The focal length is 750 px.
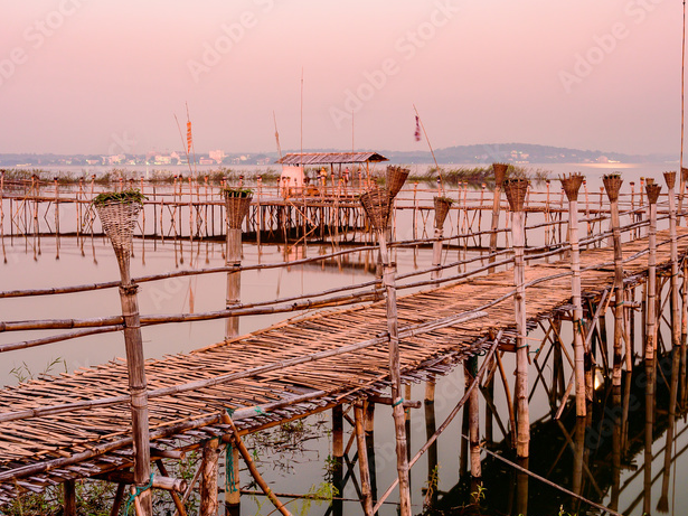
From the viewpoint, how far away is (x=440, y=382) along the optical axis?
10.7 m

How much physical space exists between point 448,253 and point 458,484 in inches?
570

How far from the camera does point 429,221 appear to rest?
32.1 m

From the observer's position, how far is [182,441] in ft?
12.8

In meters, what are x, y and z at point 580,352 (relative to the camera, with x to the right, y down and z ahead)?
(2.46, 0.98, 7.95)

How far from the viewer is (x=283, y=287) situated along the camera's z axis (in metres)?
17.0

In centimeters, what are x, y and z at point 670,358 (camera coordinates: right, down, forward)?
(504, 155, 1182)

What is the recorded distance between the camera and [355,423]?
5400 mm

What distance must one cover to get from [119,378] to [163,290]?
39.5 feet

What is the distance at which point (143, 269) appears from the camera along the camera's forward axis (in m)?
19.0

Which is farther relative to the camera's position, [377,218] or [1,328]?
[377,218]

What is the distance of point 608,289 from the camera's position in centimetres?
895

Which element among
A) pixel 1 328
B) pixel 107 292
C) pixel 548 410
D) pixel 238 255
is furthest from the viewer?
pixel 107 292

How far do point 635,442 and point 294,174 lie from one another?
62.9ft

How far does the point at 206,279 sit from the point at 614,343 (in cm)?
1109

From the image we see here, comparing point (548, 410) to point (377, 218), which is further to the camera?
point (548, 410)

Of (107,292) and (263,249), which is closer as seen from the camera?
(107,292)

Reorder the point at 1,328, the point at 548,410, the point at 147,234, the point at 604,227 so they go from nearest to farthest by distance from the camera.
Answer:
the point at 1,328 → the point at 548,410 → the point at 604,227 → the point at 147,234

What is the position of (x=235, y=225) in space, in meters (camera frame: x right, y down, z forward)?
(-0.89, -0.27, 6.08)

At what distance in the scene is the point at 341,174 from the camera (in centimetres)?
2430

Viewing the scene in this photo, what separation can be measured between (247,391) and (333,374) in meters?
0.73

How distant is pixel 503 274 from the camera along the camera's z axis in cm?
1040

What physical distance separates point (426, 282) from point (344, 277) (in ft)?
40.0
